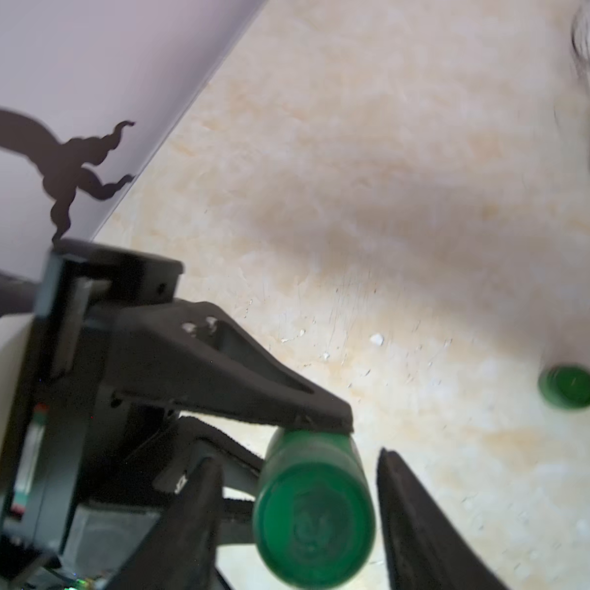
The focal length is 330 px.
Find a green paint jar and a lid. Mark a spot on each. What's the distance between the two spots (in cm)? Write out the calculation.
Green paint jar: at (307, 446), depth ≈ 9.3 cm
Lid: at (312, 526), depth ≈ 8.5 cm
Gap across the image ≈ 1.6 cm
Depth gap = 9.3 - 8.5 = 0.8 cm
Straight-line distance = √(gap across the image² + depth gap²) = √(1.6² + 0.8²) = 1.8 cm
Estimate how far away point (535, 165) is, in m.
0.34
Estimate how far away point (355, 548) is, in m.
0.09
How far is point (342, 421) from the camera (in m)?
0.11
